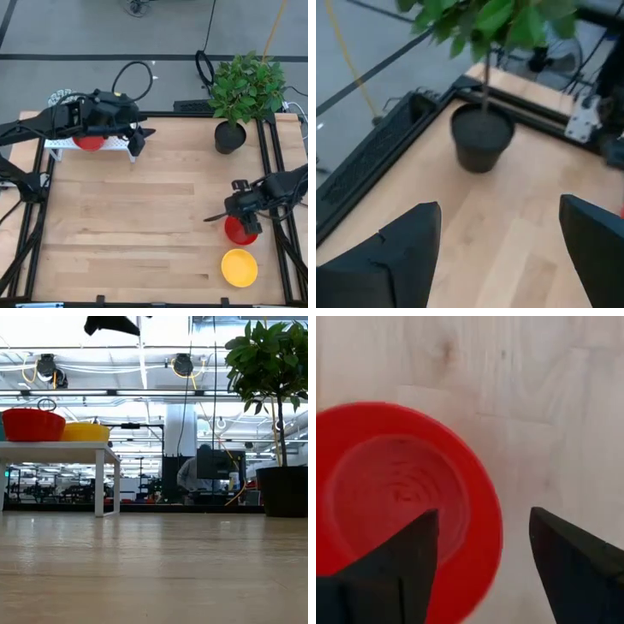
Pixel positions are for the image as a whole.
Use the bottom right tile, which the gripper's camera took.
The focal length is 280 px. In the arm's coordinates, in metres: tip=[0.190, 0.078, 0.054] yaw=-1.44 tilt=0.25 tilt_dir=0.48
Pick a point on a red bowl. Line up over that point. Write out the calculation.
Red bowl: at (376, 506)
Going straight down, the gripper lands at: (481, 493)
Error right in the image ≈ -0.064 m
Error up in the image ≈ -0.011 m
Image right, in the arm's axes = (cos(yaw), sin(yaw)) = (cos(-1.44), sin(-1.44)) = (0.130, -0.991)
Image up, in the arm's axes = (-sin(yaw), cos(yaw)) = (0.991, 0.130)
Move = error right · image right + error up · image up = -0.064 · (0.130, -0.991) + (-0.011) · (0.991, 0.130) = (-0.019, 0.062) m
Goal = tip + move = (0.190, 0.078) + (-0.019, 0.062) = (0.171, 0.140) m
Distance to move = √((-0.019)² + 0.062²) = 0.065 m
Lined up before the move (within 0.02 m)? 0.065 ≥ 0.02, so no
